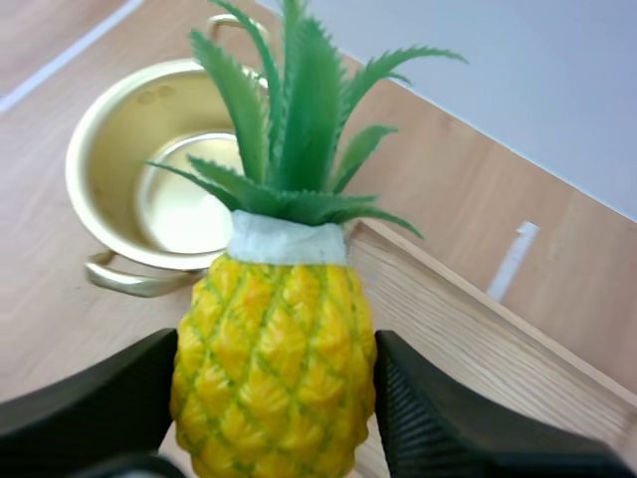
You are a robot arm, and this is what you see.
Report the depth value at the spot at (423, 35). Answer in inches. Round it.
I'd estimate 13 in.
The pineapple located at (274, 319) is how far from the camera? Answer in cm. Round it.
9 cm.
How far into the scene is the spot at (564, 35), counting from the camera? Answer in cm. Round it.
I'd estimate 26 cm.
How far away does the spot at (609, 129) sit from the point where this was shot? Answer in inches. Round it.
About 11 in from the camera.
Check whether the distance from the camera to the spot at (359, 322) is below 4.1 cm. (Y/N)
N
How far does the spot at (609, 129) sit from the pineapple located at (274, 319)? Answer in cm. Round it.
It comes to 32 cm.
